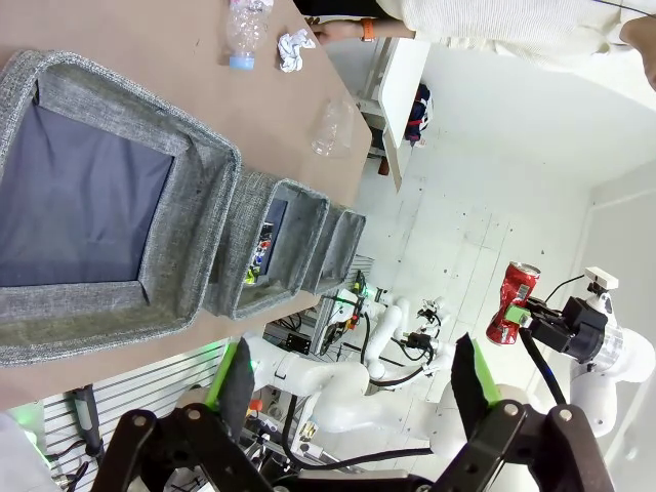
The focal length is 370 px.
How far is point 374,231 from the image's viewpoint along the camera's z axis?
3.96m

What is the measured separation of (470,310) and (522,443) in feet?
12.76

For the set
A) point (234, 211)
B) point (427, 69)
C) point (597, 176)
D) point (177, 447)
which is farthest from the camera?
point (597, 176)

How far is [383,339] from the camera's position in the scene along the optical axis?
2141 mm

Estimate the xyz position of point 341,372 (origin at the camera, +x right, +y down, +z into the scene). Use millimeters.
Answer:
(27, 350, 1045)

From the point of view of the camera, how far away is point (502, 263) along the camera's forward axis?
142.11 inches

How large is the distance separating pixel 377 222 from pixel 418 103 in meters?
1.72

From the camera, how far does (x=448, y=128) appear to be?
3565mm

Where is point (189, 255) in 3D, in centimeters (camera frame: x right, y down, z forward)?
(-17.5, 0.4, 43.1)

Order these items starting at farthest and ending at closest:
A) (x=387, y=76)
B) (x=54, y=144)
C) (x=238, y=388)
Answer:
(x=387, y=76), (x=54, y=144), (x=238, y=388)

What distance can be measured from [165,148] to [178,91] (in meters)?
0.07

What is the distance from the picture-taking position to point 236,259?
49.4cm

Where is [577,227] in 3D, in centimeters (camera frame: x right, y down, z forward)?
(260.2, -26.8, 335.9)

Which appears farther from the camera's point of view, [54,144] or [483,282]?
[483,282]

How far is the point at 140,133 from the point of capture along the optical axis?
13.37 inches

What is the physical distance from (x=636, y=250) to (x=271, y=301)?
2.87 meters

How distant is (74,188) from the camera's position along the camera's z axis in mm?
285

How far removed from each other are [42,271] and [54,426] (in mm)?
381

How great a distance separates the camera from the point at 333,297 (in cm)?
204.5

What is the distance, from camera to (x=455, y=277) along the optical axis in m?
3.75

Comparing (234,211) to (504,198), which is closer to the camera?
(234,211)

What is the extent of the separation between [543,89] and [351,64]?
1.35 meters
